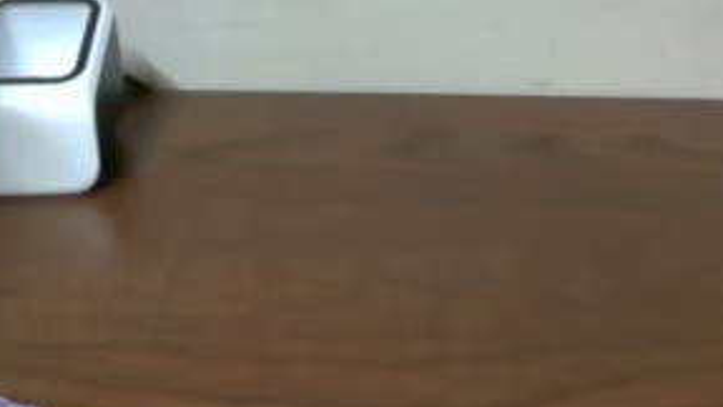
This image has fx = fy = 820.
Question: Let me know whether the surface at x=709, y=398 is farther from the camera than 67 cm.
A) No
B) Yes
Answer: A) No

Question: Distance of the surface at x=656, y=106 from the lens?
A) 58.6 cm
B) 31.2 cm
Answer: A) 58.6 cm

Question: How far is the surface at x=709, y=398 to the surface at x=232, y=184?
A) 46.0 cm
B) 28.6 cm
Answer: B) 28.6 cm

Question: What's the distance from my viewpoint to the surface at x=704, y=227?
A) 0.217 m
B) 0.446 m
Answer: B) 0.446 m

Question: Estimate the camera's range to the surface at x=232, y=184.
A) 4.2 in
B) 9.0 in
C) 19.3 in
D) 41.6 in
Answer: C) 19.3 in

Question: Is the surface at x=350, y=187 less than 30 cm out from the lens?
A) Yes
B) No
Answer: B) No

